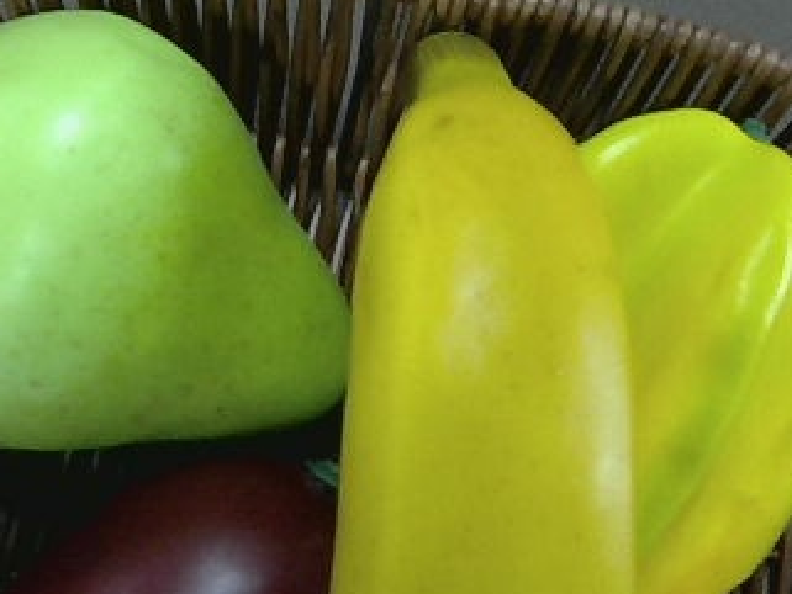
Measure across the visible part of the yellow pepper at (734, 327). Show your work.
Real span ≈ 7.2 cm
Opposite edges: (712, 112), (759, 563)
Span in pixels = √((759 - 712)² + (563 - 112)²) = 453 px
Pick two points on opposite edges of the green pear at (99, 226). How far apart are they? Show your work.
Real span ≈ 7.3 cm
Opposite edges: (81, 11), (118, 441)
Span in pixels = √((118 - 81)² + (441 - 11)²) = 432 px
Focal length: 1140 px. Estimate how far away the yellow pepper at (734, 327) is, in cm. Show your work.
Depth = focal length × real span / span in pixels = 1140 × 7.2 / 453 = 18.1 cm
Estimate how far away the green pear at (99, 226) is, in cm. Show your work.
Depth = focal length × real span / span in pixels = 1140 × 7.3 / 432 = 19.3 cm
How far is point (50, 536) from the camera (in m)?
0.223
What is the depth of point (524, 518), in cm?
12.6
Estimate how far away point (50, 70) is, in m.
0.183
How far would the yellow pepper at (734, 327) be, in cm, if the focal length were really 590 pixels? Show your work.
Depth = focal length × real span / span in pixels = 590 × 7.2 / 453 = 9.4 cm
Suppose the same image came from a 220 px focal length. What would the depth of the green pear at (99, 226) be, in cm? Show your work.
Depth = focal length × real span / span in pixels = 220 × 7.3 / 432 = 3.7 cm
